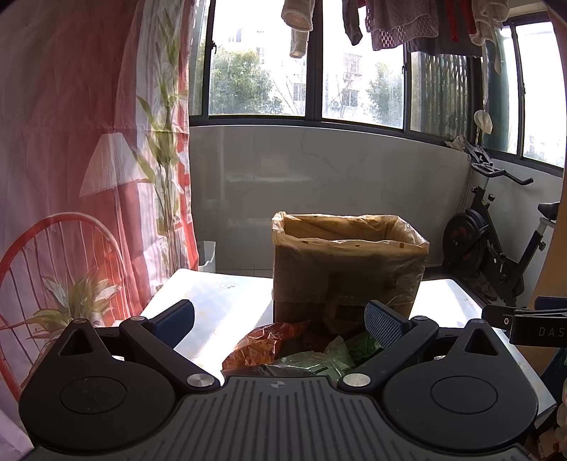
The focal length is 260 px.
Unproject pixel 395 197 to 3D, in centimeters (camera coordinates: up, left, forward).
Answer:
(30.0, -84.4, 178.0)

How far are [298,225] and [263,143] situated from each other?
1.105 meters

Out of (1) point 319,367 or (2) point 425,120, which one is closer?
(1) point 319,367

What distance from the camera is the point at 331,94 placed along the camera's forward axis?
1623 mm

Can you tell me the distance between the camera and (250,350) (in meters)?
0.413

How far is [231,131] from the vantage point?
1531 mm

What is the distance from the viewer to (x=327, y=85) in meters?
1.599

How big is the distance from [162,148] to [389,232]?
0.678 metres

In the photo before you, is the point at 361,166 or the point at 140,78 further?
the point at 361,166

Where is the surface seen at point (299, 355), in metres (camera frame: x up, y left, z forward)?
(-0.183, -0.033, 0.390)

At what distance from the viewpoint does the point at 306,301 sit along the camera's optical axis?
494 millimetres

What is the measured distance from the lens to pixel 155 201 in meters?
0.702

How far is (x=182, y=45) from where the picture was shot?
70.2 cm

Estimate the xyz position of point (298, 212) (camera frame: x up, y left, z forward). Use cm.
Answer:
(17.7, -12.9, 176.1)

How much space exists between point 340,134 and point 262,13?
1049 mm

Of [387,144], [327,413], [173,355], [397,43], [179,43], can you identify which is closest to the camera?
[327,413]

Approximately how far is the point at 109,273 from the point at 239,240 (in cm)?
130.7

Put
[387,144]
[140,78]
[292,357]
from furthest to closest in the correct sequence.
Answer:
[387,144] → [140,78] → [292,357]

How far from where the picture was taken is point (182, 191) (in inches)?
35.28

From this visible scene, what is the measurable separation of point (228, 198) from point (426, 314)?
1.367 meters

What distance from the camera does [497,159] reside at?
146.3 centimetres

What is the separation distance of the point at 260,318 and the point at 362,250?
0.293 m

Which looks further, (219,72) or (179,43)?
(219,72)
